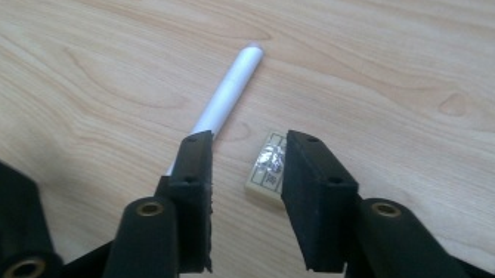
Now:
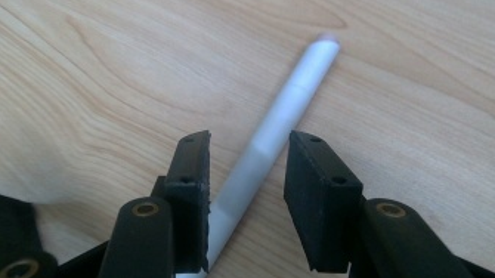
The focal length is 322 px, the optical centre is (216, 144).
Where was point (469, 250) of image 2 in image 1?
[365, 189]
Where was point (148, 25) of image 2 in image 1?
[124, 49]
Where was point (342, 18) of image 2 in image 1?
[267, 33]
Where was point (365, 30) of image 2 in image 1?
[285, 39]
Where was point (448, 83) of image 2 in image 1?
[346, 72]
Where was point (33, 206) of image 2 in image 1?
[36, 183]
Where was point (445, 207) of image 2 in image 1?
[347, 159]
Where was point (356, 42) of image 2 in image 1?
[278, 48]
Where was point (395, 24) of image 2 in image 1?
[306, 34]
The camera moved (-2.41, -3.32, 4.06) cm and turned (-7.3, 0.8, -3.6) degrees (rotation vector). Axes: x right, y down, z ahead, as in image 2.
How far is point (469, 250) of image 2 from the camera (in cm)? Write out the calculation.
In image 1: (365, 189)
Lens distortion: small
With the camera's turn undone = (365, 189) rotated by (7.3, -0.8, 3.6) degrees = (356, 156)
Shift in x = 356 - 469 = -113 px
Pixels from centre = 356 - 216 = 140 px
Depth = (focal length * move right - pixels from centre * move ahead) / shift = (322 * (-2.41) - 140 * 4.06) / (-113) = (-776.02 - 568.4) / (-113) = -1344.42 / (-113) = 11.9 cm
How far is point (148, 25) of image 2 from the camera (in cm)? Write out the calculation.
In image 1: (124, 49)
Lens distortion: small
With the camera's turn undone = (124, 49) rotated by (7.3, -0.8, 3.6) degrees = (122, -4)
Shift in y = -4 - 25 = -29 px
Pixels from centre = -4 - 144 = -148 px
Depth = (focal length * move down - pixels from centre * move ahead) / shift = (322 * (-3.32) - (-148) * 4.06) / (-29) = (-1069.04 - (-600.88)) / (-29) = -468.16 / (-29) = 16.1 cm
